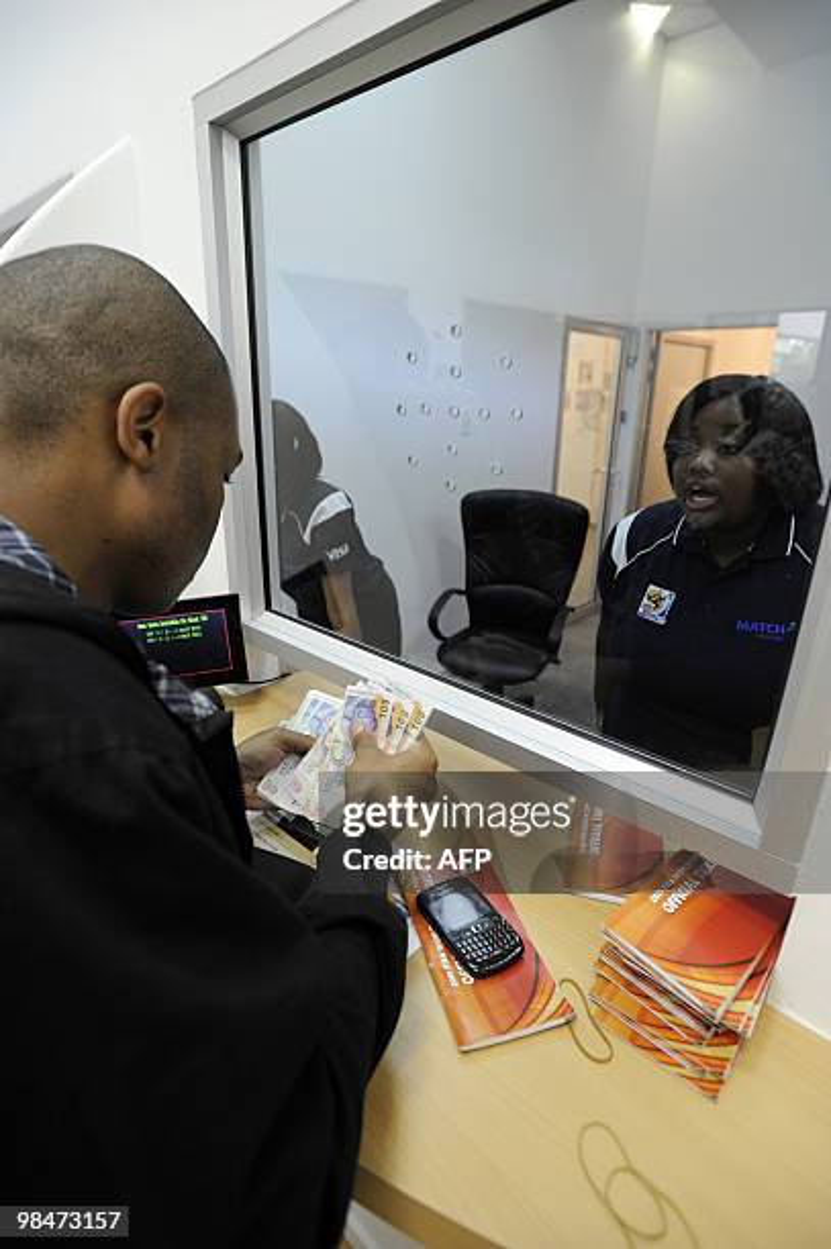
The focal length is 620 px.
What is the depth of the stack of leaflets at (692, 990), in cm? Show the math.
Edges: (726, 870), (644, 1052)
Real size ≈ 22.3 cm
Apparent size = √((726 − 644)² + (1052 − 870)²) = 200 px
Depth = focal length × real size / apparent size = 620 × 22.3 / 200 = 69.1 cm
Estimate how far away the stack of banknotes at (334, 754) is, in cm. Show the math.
Edges: (378, 684), (315, 823)
Real size ≈ 23.5 cm
Apparent size = √((378 − 315)² + (823 − 684)²) = 153 px
Depth = focal length × real size / apparent size = 620 × 23.5 / 153 = 95.2 cm
